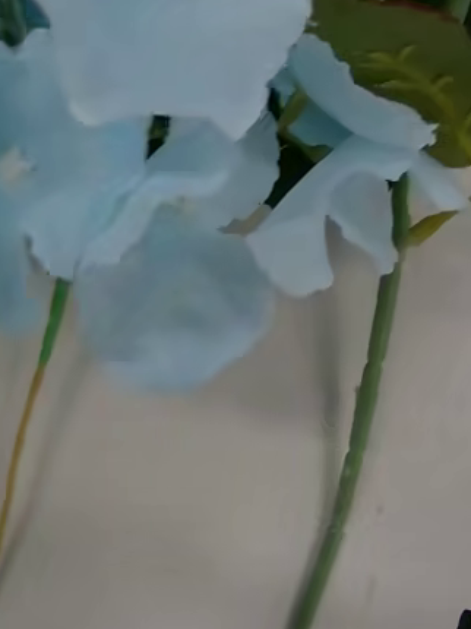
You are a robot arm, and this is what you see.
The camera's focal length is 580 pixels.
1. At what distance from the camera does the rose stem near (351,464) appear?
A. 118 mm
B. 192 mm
B
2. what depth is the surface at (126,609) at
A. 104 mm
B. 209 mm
B
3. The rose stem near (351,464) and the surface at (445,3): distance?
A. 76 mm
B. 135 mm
B
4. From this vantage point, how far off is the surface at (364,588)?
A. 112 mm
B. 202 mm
B
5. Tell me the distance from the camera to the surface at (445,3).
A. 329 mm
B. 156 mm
B
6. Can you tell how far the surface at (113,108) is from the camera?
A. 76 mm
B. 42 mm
A
